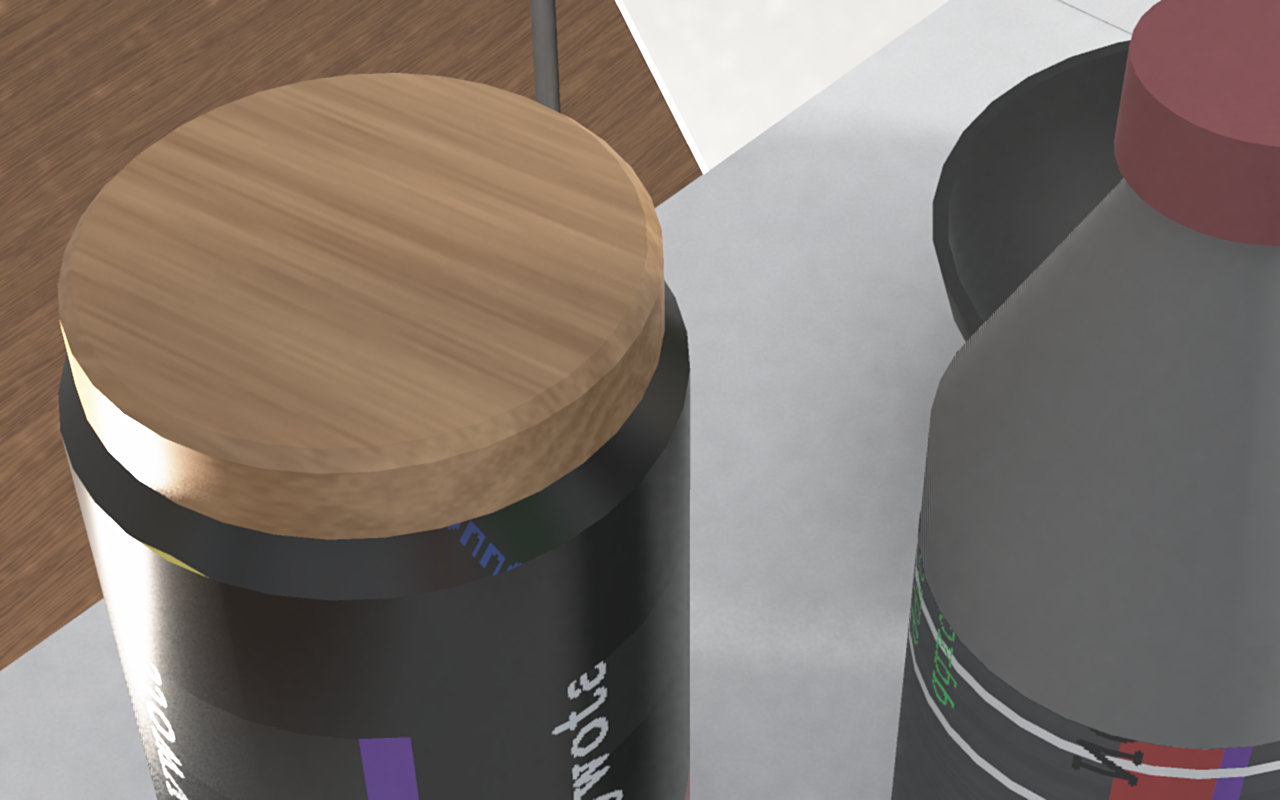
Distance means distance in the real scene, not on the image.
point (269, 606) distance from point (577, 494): 39 mm
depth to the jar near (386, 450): 265 mm
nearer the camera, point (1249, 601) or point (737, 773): point (1249, 601)
